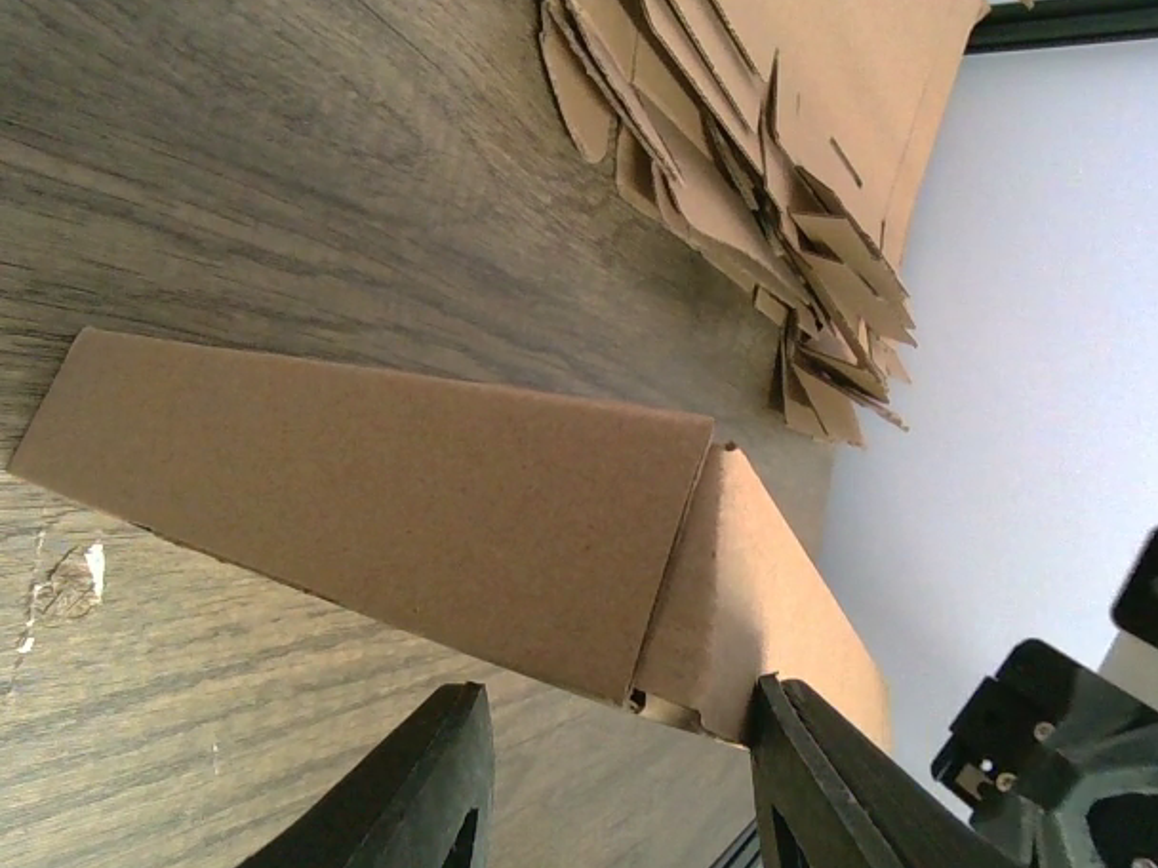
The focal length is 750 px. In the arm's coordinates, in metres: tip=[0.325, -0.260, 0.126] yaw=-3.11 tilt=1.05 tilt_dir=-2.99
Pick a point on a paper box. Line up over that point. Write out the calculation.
Paper box: pixel (383, 495)
Going straight down, the gripper lands at: (117, 534)
Error right in the picture ~ -0.006 m (measured parallel to the ground, though from here the point appears right of the landing spot)
Error up in the picture ~ 0.028 m
Picture right, in the arm's axes = (cos(yaw), sin(yaw)) = (cos(-3.11), sin(-3.11)) = (-1.000, -0.032)
Picture up, in the arm's axes = (-sin(yaw), cos(yaw)) = (0.032, -1.000)
Move = error right * picture right + error up * picture up = -0.006 * (-1.000, -0.032) + 0.028 * (0.032, -1.000) = (0.007, -0.028) m
Goal = tip + move = (0.325, -0.260) + (0.007, -0.028) = (0.332, -0.288) m
Length of the move = sqrt(0.007**2 + (-0.028)**2) = 0.029 m
Lined up to begin with (within 0.02 m)? 0.029 >= 0.02, so no
